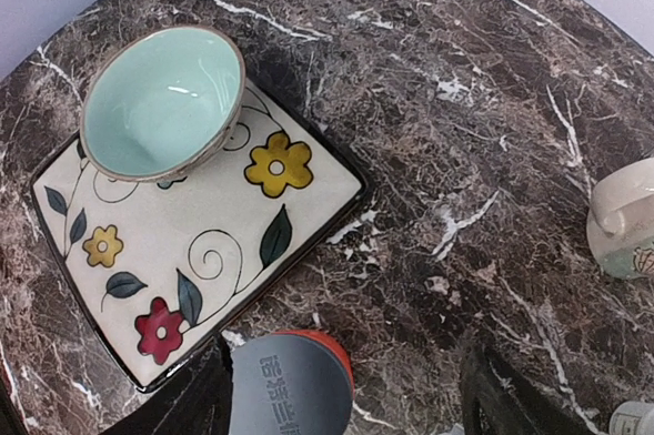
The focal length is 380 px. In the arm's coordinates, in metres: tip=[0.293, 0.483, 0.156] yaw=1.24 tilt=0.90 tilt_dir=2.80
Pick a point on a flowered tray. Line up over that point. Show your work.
Flowered tray: pixel (163, 261)
Going straight down, the gripper lands at: (346, 360)
Offset right in the image ≈ -0.124 m
Offset up in the image ≈ 0.055 m
Image right, in the arm's axes = (cos(yaw), sin(yaw)) = (cos(1.24), sin(1.24)) = (0.325, 0.946)
Image up, in the arm's axes = (-sin(yaw), cos(yaw)) = (-0.946, 0.325)
Move = offset right × image right + offset up × image up = -0.124 × (0.325, 0.946) + 0.055 × (-0.946, 0.325) = (-0.092, -0.099) m
Goal = tip + move = (0.293, 0.483) + (-0.092, -0.099) = (0.201, 0.384) m
Length of the move = √((-0.092)² + (-0.099)²) = 0.135 m
Already lined up (within 0.02 m)? 0.135 ≥ 0.02, so no
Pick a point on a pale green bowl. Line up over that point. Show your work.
Pale green bowl: pixel (161, 108)
Going straight down, the gripper lands at: (346, 360)
Offset right in the image ≈ -0.133 m
Offset up in the image ≈ 0.160 m
Image right, in the arm's axes = (cos(yaw), sin(yaw)) = (cos(1.24), sin(1.24)) = (0.325, 0.946)
Image up, in the arm's axes = (-sin(yaw), cos(yaw)) = (-0.946, 0.325)
Move = offset right × image right + offset up × image up = -0.133 × (0.325, 0.946) + 0.160 × (-0.946, 0.325) = (-0.195, -0.074) m
Goal = tip + move = (0.293, 0.483) + (-0.195, -0.074) = (0.098, 0.409) m
Length of the move = √((-0.195)² + (-0.074)²) = 0.209 m
Already lined up (within 0.02 m)? 0.209 ≥ 0.02, so no
